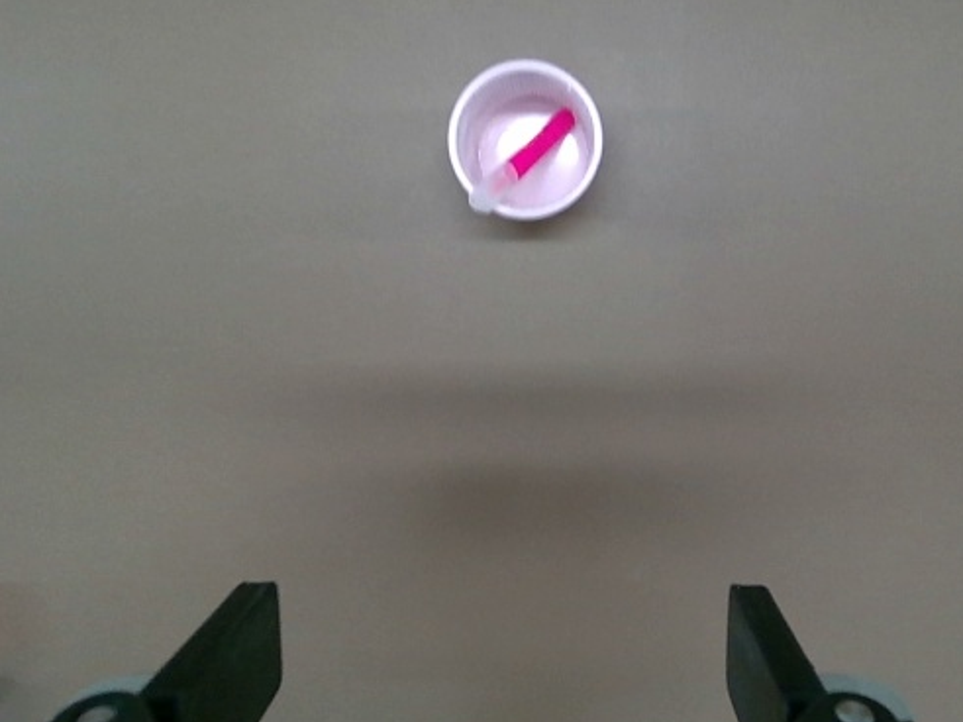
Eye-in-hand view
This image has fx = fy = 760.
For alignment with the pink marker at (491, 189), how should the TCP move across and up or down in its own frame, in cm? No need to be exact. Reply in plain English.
The sideways and vertical offset from the gripper's axis to the pink marker at (491, 189) is 3 cm to the left and 11 cm up.
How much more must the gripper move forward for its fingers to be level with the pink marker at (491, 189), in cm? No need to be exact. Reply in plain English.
The gripper's remaining advance to be level with the pink marker at (491, 189) is 28 cm.
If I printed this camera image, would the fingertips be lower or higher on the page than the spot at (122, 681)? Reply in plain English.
In the camera image, the fingertips appear higher than the spot at (122, 681).
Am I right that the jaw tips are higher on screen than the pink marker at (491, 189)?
No.
